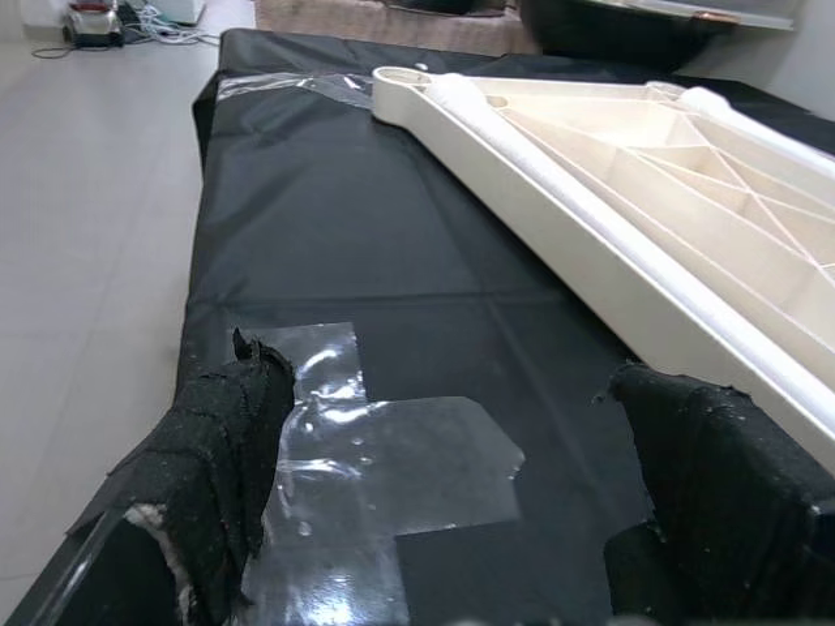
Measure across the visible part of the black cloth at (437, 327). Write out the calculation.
Real span ≈ 21.3 cm
Endpoints: (186, 313), (616, 338)
Span in pixels = √((616 − 186)² + (338 − 313)²) = 431 px
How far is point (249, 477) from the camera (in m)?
0.077
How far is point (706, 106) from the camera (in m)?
0.525
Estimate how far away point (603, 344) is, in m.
0.270
